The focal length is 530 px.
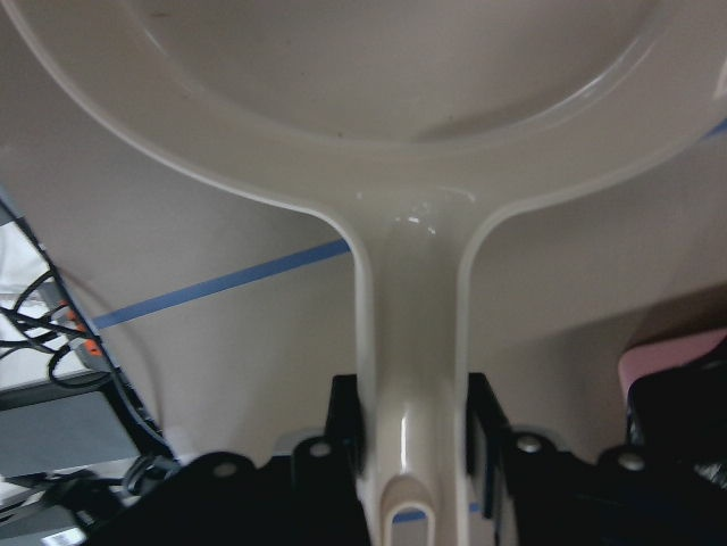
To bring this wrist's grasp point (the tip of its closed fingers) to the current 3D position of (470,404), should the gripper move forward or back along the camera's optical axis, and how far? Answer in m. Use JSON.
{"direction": "back", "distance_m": 0.021}

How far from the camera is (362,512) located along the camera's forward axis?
82 mm

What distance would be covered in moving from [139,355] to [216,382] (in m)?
0.07

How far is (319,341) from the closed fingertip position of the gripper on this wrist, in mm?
254

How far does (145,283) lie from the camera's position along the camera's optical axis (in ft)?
1.28

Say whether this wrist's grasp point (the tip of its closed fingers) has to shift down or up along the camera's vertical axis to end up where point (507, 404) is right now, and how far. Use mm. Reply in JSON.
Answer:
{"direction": "down", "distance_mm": 65}

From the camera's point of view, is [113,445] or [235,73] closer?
[235,73]

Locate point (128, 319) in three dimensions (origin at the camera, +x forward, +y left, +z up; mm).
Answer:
(416, 191, -37)

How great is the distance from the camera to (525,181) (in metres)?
0.16

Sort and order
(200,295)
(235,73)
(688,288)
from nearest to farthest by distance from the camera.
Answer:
(235,73), (688,288), (200,295)

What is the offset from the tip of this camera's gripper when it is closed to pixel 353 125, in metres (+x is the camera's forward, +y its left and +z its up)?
(0.036, 0.018, 0.092)

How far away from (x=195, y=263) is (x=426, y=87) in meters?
0.25

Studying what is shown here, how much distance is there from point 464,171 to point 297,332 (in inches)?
10.19

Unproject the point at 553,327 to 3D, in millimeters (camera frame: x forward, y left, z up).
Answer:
(374, -127, -39)

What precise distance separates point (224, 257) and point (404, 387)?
0.26 metres

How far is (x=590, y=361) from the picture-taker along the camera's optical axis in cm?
38.4

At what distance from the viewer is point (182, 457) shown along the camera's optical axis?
49.1 cm

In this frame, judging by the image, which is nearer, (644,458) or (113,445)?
(644,458)

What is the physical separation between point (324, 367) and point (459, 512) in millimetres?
283

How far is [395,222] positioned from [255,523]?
8.8 cm

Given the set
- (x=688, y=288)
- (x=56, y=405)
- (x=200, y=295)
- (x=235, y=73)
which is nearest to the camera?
(x=235, y=73)

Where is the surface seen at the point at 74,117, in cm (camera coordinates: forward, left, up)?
(33.3, 18.8, 9.7)

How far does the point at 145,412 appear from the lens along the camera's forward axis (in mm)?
469

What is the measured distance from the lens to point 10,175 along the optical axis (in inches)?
14.15

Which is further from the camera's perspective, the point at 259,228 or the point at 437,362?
the point at 259,228

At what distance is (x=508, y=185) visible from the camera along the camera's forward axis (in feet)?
0.52

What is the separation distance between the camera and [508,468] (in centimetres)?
10.5
